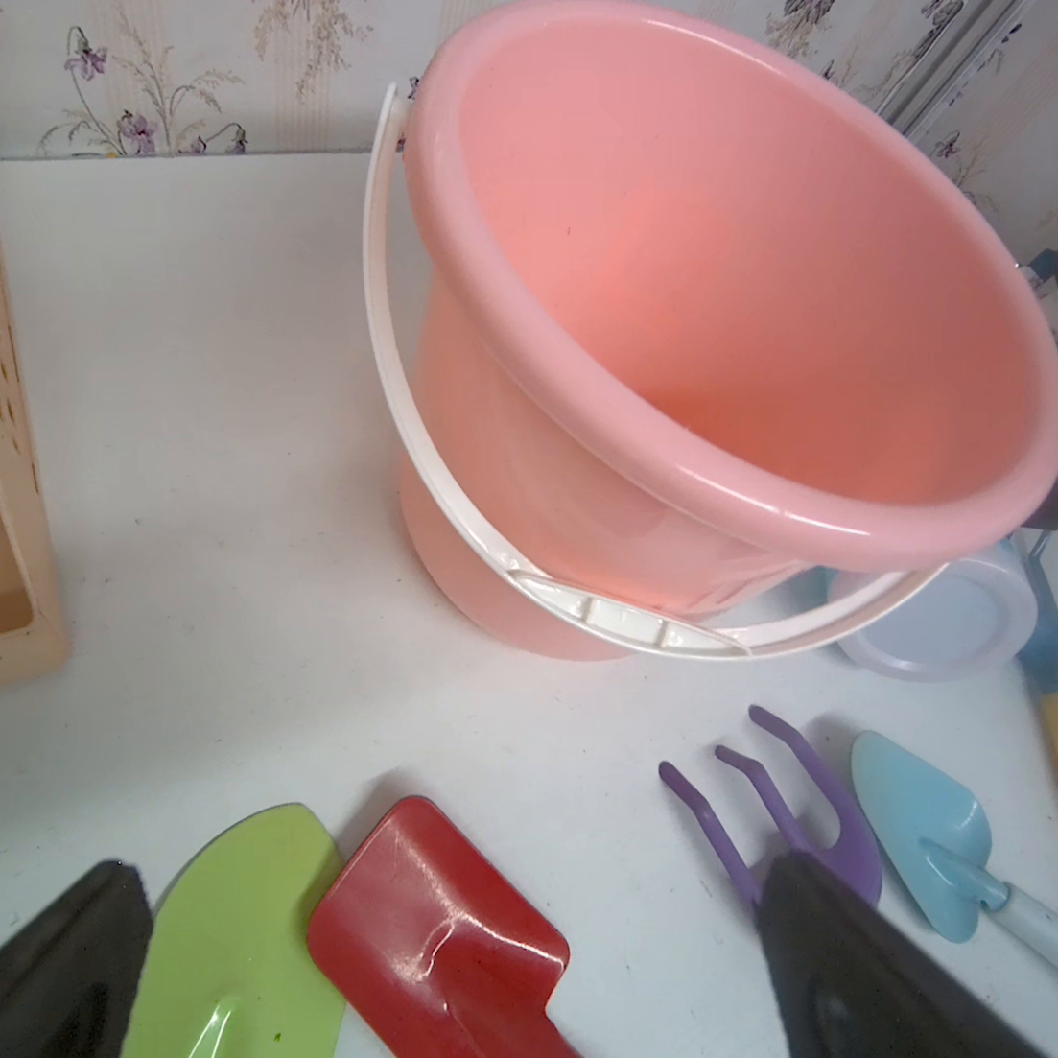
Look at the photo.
> Does the bucket at <741, 377> appear to the left or to the right of the red spade in the frame? Answer in JSON.
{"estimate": "right"}
> Is the bucket at <741, 377> skinnier than 10 centimeters? Answer in JSON.
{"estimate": false}
> For moving the bucket at <741, 377> to the red spade, state the direction in the image: up or down. Answer in JSON.
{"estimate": "down"}
